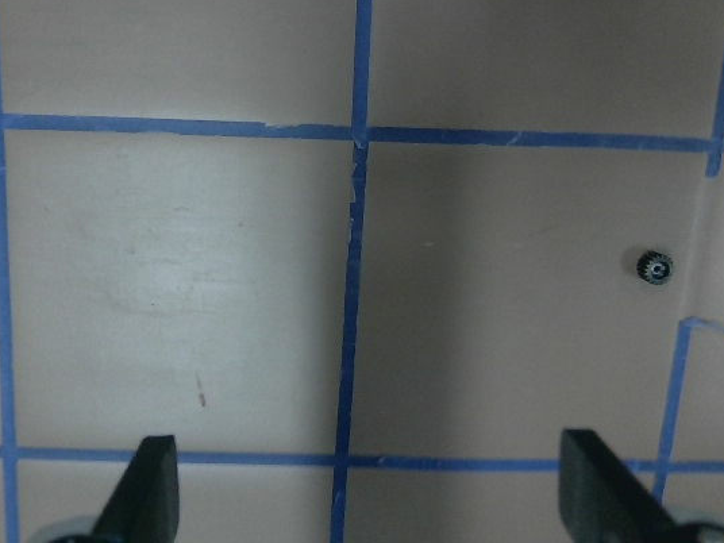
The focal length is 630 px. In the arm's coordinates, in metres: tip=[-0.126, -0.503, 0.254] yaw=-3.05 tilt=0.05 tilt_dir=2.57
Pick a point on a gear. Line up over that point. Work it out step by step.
Gear: pixel (655, 265)
Where the gripper would land: (321, 247)
Gap right in the image ≈ 0.231 m
Gap up in the image ≈ -0.017 m
Image right, in the arm's axes = (cos(yaw), sin(yaw)) = (cos(-3.05), sin(-3.05)) = (-0.996, -0.091)
Image up, in the arm's axes = (-sin(yaw), cos(yaw)) = (0.091, -0.996)
Move = gap right × image right + gap up × image up = 0.231 × (-0.996, -0.091) + (-0.017) × (0.091, -0.996) = (-0.232, -0.004) m
Goal = tip + move = (-0.126, -0.503) + (-0.232, -0.004) = (-0.358, -0.507) m
Distance to move = √((-0.232)² + (-0.004)²) = 0.232 m
Lined up already (within 0.02 m)? 0.232 ≥ 0.02, so no
